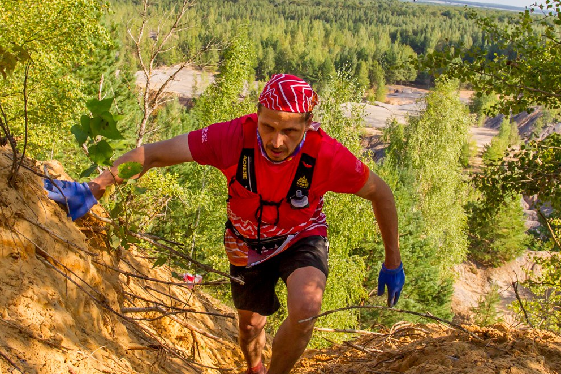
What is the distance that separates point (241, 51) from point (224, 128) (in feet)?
62.6

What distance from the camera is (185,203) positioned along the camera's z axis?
15.4 metres

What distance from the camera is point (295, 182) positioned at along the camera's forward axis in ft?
9.99

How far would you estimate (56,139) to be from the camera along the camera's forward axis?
15.0m

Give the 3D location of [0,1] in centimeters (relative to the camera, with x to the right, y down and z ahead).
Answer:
(-584, -387, 1290)

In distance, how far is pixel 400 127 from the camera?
35.9 m

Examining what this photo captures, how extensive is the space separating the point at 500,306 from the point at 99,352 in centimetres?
3775

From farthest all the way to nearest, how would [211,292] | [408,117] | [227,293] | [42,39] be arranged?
1. [408,117]
2. [42,39]
3. [227,293]
4. [211,292]

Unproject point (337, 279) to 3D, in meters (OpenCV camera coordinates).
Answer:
(1.41, 2.31, 16.02)

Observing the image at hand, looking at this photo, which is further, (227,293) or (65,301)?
(227,293)

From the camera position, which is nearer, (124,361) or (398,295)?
(124,361)

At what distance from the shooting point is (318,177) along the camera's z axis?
10.0 ft

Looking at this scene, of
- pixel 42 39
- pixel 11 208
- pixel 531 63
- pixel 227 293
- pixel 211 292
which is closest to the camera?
pixel 11 208

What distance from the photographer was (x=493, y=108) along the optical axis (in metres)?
7.20

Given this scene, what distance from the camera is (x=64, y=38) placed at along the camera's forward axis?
13.7 m

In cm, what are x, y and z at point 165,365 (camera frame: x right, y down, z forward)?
(-57, 89, 319)

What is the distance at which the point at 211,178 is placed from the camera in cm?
2050

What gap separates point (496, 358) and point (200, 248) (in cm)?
1633

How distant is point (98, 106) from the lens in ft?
9.58

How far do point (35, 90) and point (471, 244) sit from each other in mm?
30608

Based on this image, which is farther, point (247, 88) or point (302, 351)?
point (247, 88)

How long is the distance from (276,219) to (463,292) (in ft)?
122

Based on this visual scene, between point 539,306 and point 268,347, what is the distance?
4589 mm
